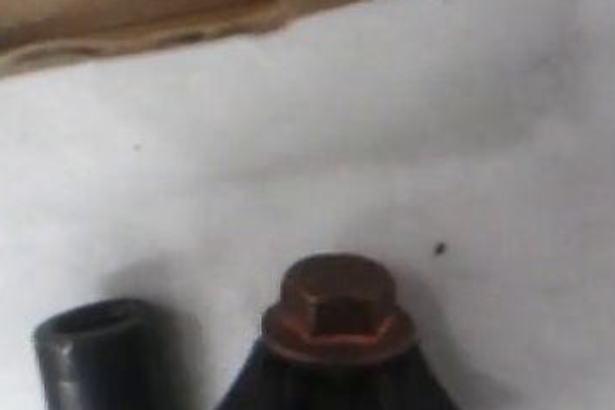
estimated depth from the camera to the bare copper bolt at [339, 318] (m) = 0.107
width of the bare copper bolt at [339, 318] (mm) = 19
